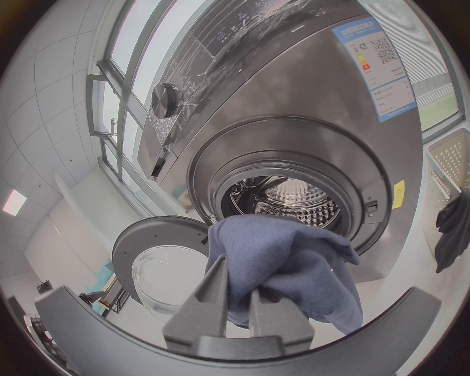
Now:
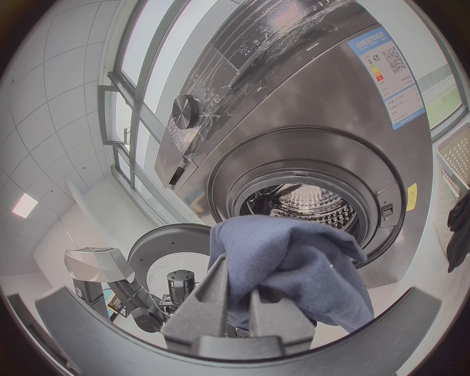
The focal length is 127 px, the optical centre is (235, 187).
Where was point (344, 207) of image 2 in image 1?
[330, 202]
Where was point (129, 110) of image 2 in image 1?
[116, 100]
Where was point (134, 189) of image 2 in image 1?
[122, 181]
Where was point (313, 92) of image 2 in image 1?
[294, 79]
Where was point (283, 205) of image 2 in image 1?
[269, 198]
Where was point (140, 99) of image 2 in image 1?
[128, 89]
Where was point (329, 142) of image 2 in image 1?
[310, 132]
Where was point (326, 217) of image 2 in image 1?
[311, 211]
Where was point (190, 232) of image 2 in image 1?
[172, 225]
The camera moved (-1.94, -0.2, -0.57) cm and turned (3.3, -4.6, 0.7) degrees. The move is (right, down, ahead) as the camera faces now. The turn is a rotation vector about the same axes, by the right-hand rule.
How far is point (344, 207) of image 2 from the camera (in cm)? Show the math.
Same point in image 1: (330, 202)
Lens distortion: too large to triangulate
Depth by eye ~ 41.5 cm
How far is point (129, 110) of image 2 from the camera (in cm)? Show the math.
Same point in image 1: (116, 100)
Lens distortion: too large to triangulate
Depth by eye ~ 132.6 cm
